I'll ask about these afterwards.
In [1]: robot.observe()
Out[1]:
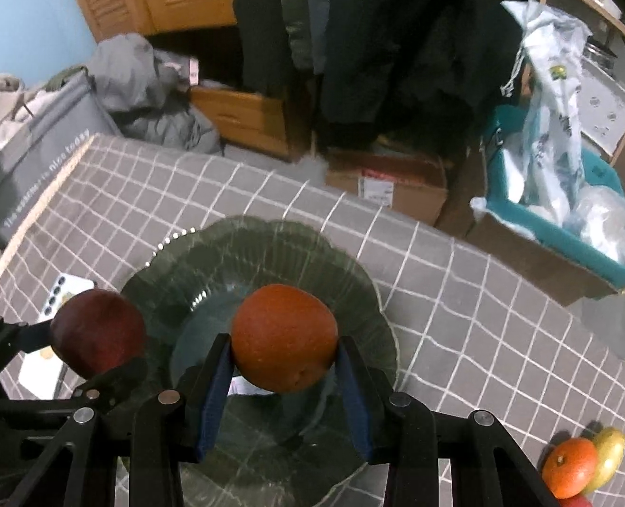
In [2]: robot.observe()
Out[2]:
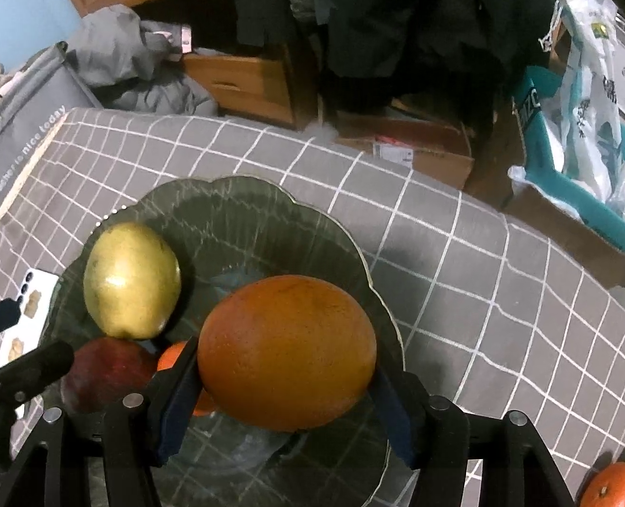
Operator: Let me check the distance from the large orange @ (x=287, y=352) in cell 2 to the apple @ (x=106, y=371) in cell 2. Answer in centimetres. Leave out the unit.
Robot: 12.3
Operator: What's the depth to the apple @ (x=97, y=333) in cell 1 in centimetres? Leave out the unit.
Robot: 12.9
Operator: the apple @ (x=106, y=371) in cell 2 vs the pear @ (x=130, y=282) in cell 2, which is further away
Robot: pear
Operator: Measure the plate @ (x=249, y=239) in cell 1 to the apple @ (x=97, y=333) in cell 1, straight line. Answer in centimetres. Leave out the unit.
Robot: 14.9
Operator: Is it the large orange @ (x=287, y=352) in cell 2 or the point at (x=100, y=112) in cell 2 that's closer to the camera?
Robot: large orange @ (x=287, y=352) in cell 2
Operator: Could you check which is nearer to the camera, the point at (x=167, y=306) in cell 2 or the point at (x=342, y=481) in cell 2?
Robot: point at (x=342, y=481) in cell 2
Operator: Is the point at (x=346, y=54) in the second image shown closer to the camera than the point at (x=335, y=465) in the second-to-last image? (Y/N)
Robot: N.
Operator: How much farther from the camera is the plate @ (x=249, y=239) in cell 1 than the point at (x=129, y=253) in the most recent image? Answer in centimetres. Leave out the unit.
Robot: 9.9
